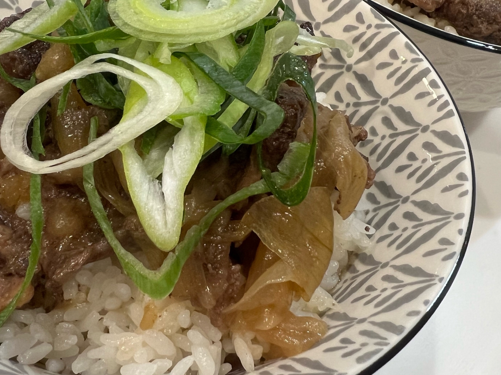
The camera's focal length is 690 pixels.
Question: Where along the depth axis is the scallion white part at (110, 140), counting from the camera? Give it in cm. Tell me briefly.
Answer: About 14.1 centimetres from the camera.

Question: Calculate the distance from the scallion white part at (110, 140) to the point at (284, 160). Give it in cm. Tell me briefly.
Answer: Around 4.1 centimetres.

Question: Report the point-to-point distance between the point at (54, 126) and the point at (383, 199). Give it in cm. Tell me briefly.
Answer: approx 8.8 centimetres

Question: depth of the point at (54, 126)
Give it in cm. Tell me briefly.
Answer: Maybe 15.9 centimetres.

